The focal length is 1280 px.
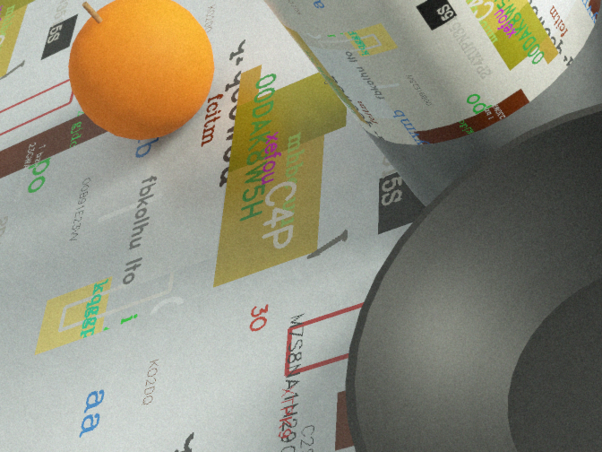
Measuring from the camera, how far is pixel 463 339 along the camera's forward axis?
0.365 meters

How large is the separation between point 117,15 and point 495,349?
228mm

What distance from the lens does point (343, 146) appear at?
472 mm

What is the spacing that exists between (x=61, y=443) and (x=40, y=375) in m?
0.040

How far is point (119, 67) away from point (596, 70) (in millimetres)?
201

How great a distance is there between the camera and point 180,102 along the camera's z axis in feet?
1.683

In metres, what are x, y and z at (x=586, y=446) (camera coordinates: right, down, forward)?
(0.074, 0.057, 0.334)

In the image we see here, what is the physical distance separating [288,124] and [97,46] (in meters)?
0.083

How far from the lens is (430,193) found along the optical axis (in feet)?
1.347

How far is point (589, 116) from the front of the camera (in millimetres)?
358

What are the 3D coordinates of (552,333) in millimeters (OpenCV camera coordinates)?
(71, 30, 362)

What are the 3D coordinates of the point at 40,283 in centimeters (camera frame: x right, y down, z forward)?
(-10.7, 2.4, 52.6)

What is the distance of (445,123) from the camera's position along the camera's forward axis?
0.374 metres

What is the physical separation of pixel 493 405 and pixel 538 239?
51 millimetres

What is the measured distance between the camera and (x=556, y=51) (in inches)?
14.45

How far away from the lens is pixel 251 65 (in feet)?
1.770

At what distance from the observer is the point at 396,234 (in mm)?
428
